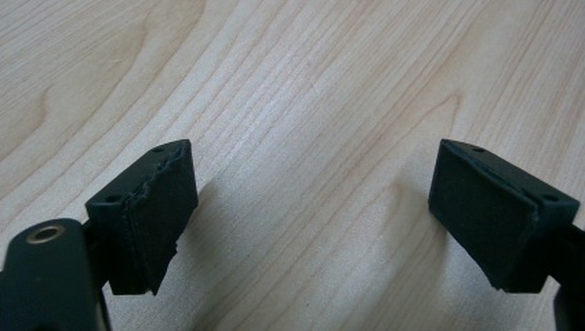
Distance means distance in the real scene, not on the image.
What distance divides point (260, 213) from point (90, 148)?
70mm

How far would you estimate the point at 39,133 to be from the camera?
115mm

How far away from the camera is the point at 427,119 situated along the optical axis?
11.7 centimetres

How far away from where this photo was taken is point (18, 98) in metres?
0.121

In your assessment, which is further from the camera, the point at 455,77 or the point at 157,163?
the point at 455,77

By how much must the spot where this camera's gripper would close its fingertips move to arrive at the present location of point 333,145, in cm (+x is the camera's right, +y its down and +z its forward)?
(0.5, -1.0, 0.1)

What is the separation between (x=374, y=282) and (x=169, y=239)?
0.204ft

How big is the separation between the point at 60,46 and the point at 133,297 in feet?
0.379

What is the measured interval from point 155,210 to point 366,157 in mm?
73

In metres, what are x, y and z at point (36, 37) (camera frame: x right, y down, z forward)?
(-0.115, -0.057, 0.133)

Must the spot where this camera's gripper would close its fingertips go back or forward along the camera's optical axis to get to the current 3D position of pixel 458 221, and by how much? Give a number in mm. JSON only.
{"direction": "back", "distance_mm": 31}

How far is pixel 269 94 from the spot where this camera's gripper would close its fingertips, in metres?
0.038

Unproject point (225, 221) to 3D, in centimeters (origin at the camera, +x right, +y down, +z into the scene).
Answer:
(-2.3, 1.9, 10.1)

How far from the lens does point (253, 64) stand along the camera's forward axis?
0.421 feet

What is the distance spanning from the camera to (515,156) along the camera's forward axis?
11.1 cm

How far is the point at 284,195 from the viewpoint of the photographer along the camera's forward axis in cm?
10.5

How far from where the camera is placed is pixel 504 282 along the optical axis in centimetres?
6.5

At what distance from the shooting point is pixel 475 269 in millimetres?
95

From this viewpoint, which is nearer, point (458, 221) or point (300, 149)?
point (458, 221)

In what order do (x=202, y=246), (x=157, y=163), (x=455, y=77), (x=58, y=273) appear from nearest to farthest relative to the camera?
(x=58, y=273)
(x=157, y=163)
(x=202, y=246)
(x=455, y=77)

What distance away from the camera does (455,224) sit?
0.082 m

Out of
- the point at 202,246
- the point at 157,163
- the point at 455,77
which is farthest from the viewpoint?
the point at 455,77

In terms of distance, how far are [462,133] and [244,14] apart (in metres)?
0.109

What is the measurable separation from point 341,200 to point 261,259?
3.3cm

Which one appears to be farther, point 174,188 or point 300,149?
point 300,149

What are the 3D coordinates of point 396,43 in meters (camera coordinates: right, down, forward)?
(0.046, -0.055, 0.133)

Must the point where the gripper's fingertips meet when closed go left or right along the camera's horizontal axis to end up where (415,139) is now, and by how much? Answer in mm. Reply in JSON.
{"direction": "right", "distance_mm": 37}
